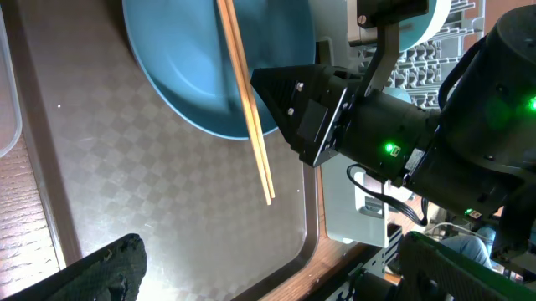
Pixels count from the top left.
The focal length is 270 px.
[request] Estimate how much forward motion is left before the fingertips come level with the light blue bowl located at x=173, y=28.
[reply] approx. 204 millimetres
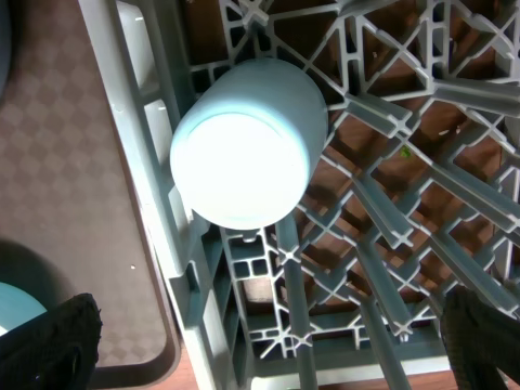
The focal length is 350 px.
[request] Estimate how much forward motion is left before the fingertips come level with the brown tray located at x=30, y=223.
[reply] approx. 155 millimetres
